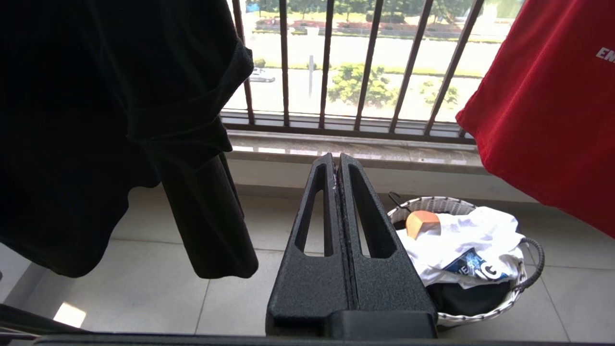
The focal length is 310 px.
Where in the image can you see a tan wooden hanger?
(422, 221)

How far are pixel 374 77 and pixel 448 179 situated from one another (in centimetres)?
50.1

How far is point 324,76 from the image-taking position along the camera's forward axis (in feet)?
3.657

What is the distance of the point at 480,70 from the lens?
1113 mm

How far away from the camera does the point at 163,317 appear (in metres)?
0.966

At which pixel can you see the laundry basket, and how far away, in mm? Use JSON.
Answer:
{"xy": [477, 263], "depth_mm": 787}

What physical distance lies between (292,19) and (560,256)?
136.1 centimetres

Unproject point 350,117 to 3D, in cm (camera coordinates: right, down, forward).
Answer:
(17.1, -24.3, 125.8)

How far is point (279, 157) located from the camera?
120.6 centimetres

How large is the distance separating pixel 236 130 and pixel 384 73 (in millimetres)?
610

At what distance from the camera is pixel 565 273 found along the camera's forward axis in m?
1.187

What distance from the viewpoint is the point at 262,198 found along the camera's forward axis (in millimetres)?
1387

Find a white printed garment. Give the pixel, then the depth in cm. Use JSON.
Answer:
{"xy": [471, 240], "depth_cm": 83.1}

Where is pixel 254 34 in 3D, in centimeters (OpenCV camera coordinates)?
(-17.6, -47.3, 102.8)

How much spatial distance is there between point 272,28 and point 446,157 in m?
0.788

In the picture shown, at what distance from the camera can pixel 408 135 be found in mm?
1199

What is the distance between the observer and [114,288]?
1.017 meters
